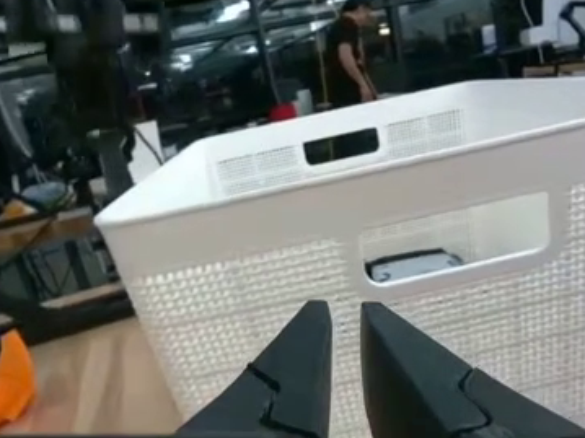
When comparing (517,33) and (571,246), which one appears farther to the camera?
(517,33)

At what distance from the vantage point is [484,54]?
423.0cm

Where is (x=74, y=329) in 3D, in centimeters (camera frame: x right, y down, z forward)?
(-29.5, 15.0, 71.5)

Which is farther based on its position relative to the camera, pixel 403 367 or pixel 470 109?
pixel 470 109

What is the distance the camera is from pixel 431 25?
169.29 inches

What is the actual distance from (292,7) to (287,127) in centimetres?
413.4

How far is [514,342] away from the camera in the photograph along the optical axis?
9.11 inches

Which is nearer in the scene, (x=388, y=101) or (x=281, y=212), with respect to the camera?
(x=281, y=212)

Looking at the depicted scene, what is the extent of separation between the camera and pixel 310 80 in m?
4.383

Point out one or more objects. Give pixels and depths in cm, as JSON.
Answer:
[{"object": "tub", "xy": [471, 275], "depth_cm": 21.9}]

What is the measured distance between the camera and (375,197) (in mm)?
205

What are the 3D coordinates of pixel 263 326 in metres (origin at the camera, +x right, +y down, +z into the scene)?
(-0.012, 0.045, 0.221)

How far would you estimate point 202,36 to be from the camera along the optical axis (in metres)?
4.347

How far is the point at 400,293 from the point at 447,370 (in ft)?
0.486

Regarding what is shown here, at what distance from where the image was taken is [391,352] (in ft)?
0.266

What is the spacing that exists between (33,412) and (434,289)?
47.0 centimetres

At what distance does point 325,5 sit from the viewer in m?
4.349

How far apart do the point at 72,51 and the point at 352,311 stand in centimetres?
40.9
